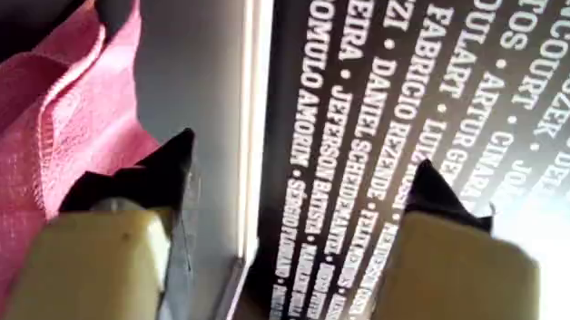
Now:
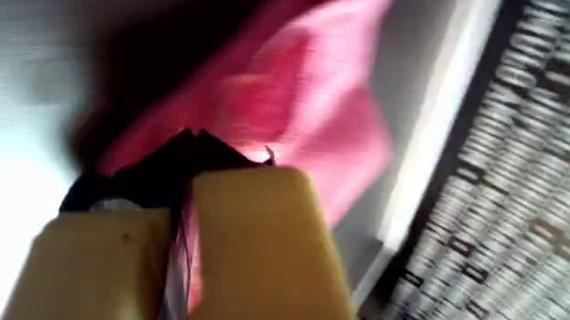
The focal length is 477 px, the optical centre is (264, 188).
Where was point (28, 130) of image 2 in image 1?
out of view
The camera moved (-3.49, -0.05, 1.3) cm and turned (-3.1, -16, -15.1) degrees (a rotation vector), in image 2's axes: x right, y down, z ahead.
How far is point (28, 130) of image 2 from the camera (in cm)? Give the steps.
In image 1: out of view, so can't triangulate
Depth: about 12.3 cm
